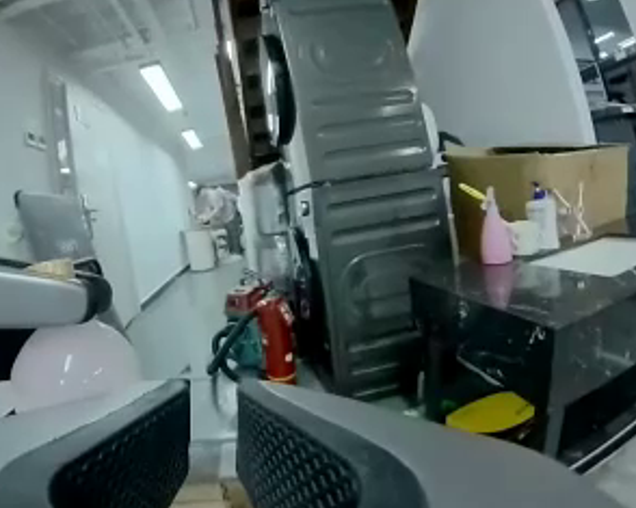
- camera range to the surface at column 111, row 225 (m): 2.40
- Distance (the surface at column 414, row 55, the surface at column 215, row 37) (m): 1.67
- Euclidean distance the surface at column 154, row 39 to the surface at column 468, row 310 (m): 2.85
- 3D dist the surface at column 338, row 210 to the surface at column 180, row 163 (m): 3.53
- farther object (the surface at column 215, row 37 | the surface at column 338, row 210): surface at column 215, row 37
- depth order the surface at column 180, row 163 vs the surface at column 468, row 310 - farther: surface at column 180, row 163
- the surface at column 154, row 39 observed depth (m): 2.11
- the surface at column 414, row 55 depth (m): 2.31
